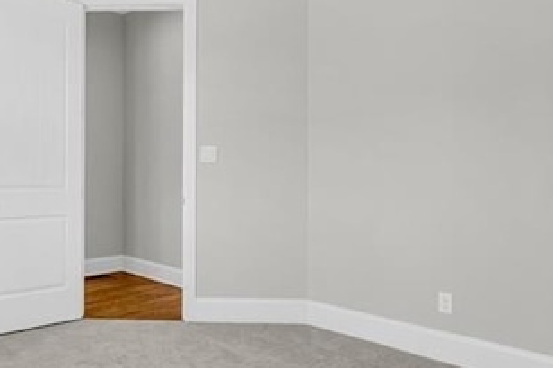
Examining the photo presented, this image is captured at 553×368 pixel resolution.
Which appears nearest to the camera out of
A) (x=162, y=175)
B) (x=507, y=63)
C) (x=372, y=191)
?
(x=507, y=63)

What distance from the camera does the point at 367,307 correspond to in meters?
3.92

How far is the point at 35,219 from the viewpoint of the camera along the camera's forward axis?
12.5 feet

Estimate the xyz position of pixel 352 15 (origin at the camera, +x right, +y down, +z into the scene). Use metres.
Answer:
(0.50, -1.15, 3.98)

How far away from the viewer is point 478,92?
3.39 meters

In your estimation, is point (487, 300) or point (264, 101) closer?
point (487, 300)

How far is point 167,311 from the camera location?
14.6ft

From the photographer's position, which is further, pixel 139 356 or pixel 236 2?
pixel 236 2

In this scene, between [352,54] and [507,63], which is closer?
[507,63]

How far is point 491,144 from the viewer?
3.34 m

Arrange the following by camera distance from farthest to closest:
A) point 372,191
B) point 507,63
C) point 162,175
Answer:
1. point 162,175
2. point 372,191
3. point 507,63

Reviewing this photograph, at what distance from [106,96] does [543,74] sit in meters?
4.36

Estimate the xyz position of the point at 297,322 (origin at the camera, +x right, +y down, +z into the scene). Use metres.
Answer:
(0.13, 1.00, 4.21)

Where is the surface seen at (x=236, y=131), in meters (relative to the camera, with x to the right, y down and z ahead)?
(-0.31, -0.38, 4.18)

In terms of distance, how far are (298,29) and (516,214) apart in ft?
6.43

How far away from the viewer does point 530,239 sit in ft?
10.5

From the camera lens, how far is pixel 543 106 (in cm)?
314

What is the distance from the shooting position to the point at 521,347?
127 inches

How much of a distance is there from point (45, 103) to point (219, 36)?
134 cm

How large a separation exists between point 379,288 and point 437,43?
158 centimetres

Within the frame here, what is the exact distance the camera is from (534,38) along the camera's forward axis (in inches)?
125

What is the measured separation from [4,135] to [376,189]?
8.19ft

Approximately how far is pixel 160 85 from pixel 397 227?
3.12m
